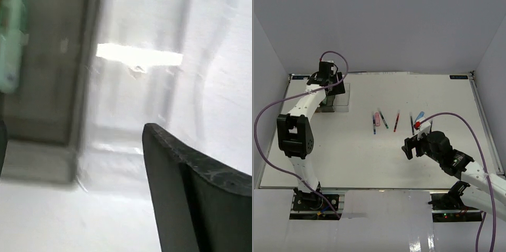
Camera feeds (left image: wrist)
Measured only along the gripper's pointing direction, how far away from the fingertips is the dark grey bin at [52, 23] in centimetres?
12 cm
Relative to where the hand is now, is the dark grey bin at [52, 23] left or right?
left
